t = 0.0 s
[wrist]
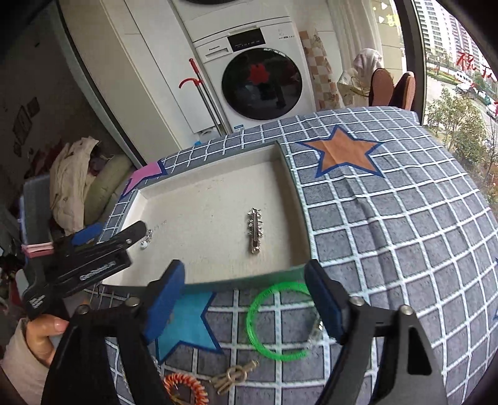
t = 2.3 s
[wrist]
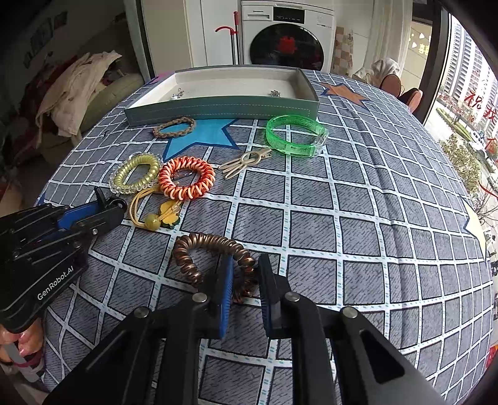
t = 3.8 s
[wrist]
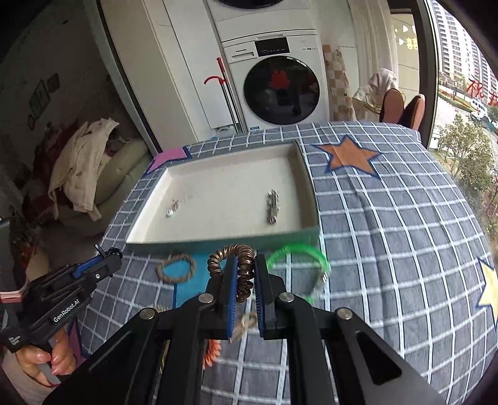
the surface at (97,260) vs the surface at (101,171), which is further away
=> the surface at (101,171)
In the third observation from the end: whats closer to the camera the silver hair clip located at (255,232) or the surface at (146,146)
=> the silver hair clip located at (255,232)
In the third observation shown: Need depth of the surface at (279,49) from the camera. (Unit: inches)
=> 32.1 inches
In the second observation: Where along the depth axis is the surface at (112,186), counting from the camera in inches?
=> 6.6 inches
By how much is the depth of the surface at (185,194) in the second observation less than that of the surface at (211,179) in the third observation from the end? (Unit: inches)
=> 7.0 inches
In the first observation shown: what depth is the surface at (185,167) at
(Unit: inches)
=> 15.8 inches
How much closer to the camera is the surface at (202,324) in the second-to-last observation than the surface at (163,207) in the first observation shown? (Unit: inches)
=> 10.3 inches
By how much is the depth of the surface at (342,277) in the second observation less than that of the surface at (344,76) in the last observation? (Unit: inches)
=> 31.2 inches
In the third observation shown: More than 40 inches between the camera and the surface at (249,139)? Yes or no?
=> no
